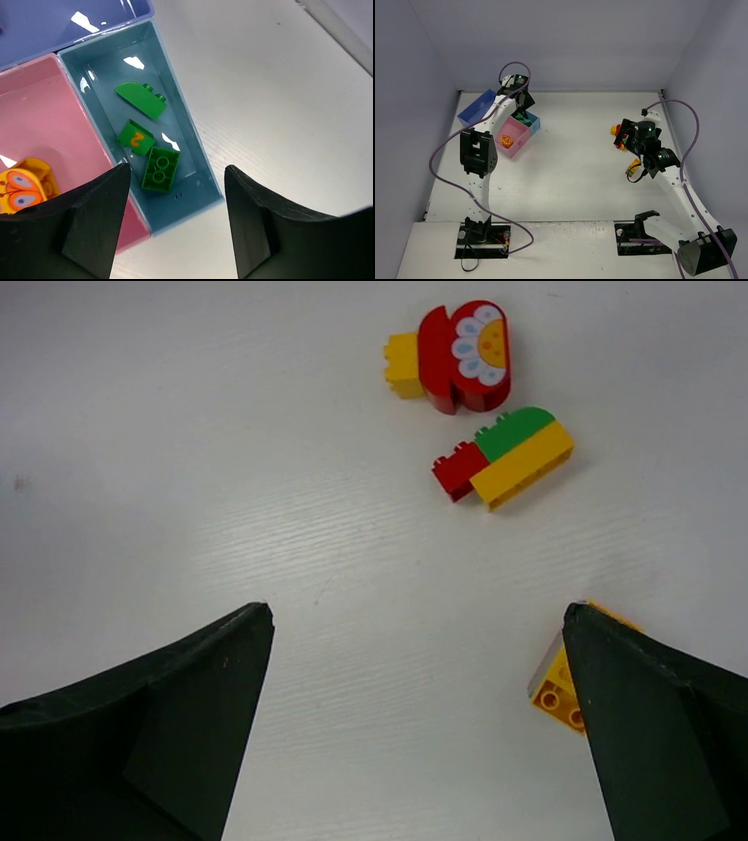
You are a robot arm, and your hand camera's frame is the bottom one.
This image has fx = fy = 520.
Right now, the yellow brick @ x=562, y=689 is 6.0 inches from the gripper tips.
